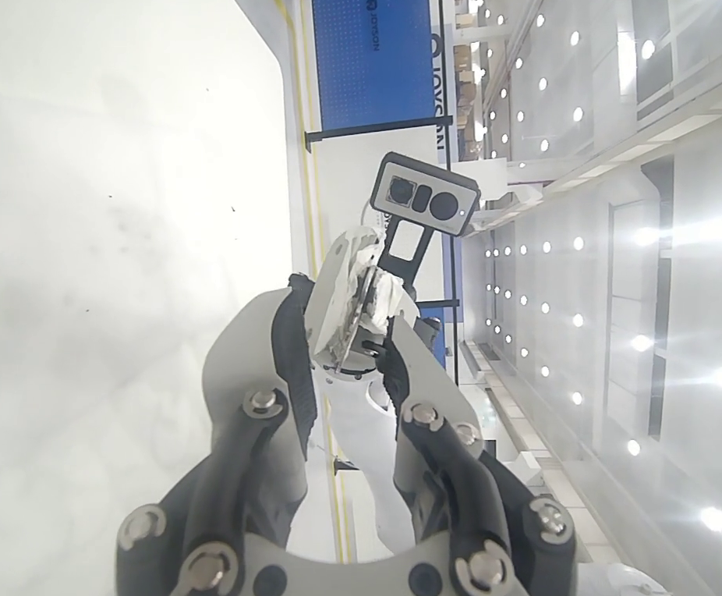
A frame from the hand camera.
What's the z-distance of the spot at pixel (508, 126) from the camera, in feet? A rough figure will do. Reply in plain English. The camera is 22 feet from the spot at pixel (508, 126).
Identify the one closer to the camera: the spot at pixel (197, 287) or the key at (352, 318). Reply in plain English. It's the key at (352, 318).
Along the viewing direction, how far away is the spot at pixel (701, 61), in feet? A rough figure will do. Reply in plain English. 12 feet from the camera.
